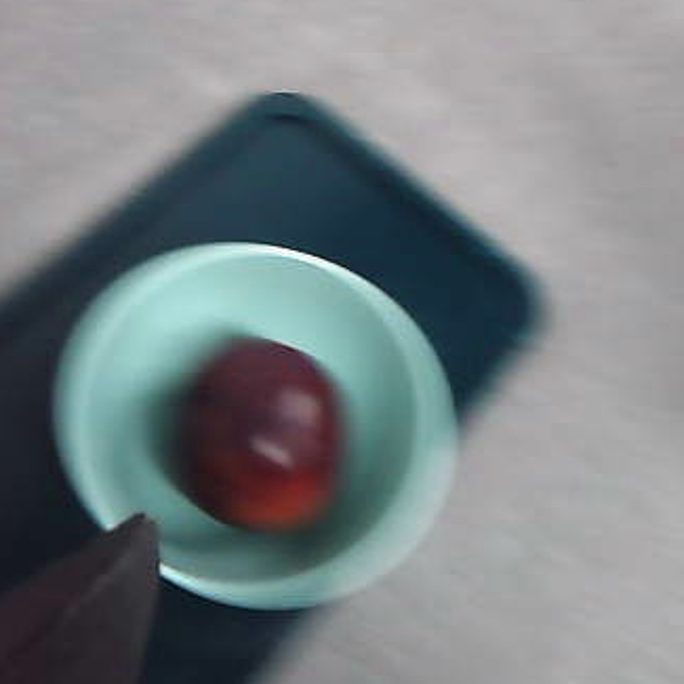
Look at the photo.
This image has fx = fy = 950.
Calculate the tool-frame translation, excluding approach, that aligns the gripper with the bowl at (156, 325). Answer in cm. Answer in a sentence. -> The in-plane displacement from the gripper axis to the bowl at (156, 325) amounts to 9.8 cm left and 5.4 cm down.
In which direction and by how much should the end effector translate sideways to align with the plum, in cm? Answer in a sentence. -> The lateral shift required before the jaws line up with the plum is 5.7 cm left.
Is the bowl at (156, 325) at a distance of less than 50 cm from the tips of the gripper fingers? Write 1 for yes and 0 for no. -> 1
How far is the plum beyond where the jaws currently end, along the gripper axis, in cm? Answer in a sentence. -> Looking down the gripper's axis, the fingertips are behind the plum by 17.1 cm.
